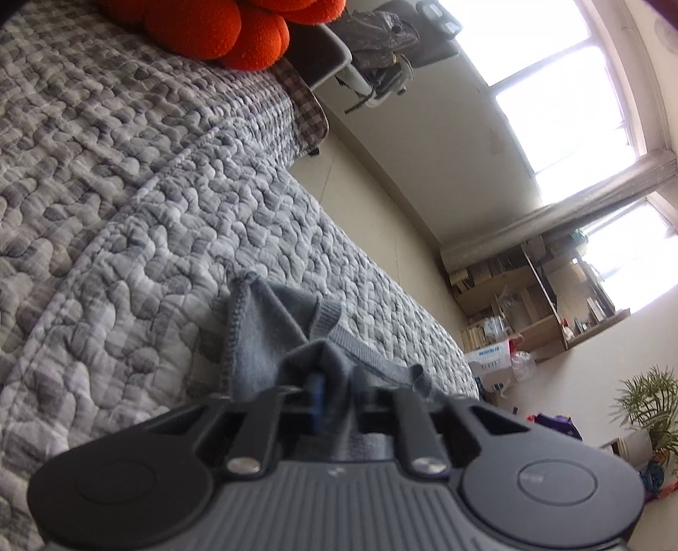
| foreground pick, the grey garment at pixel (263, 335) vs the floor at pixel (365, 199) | grey garment |
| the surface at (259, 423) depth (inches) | 3.0 |
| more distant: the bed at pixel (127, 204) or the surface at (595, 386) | surface at (595, 386) |
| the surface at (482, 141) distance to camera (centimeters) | 187.9 |
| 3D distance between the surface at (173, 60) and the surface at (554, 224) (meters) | 2.604 |
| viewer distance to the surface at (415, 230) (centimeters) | 237.8 |
